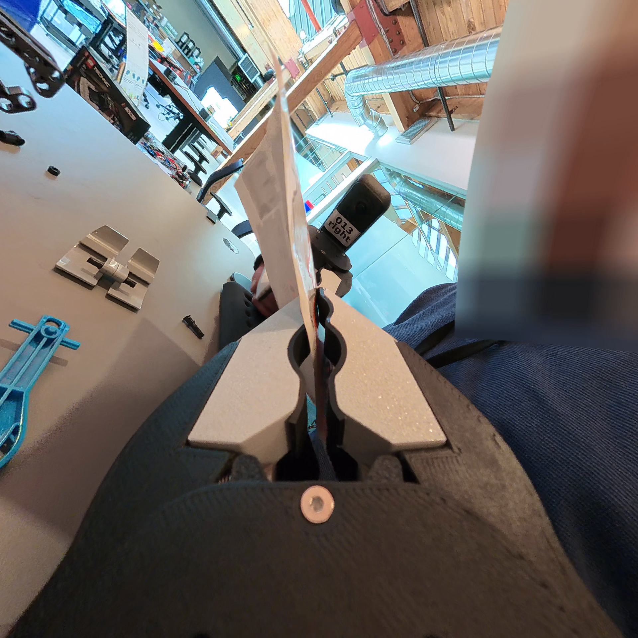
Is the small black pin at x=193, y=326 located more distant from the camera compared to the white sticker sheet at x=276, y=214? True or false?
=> true
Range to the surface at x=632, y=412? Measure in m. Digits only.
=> 0.192
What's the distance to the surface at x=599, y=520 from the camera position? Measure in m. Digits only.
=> 0.175
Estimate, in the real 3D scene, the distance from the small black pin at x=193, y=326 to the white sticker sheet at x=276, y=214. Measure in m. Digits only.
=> 0.179
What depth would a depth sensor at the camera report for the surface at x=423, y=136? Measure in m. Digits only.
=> 3.422
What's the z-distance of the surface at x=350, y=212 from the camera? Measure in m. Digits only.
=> 0.296
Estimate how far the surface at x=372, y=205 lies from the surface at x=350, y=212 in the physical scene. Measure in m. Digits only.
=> 0.026
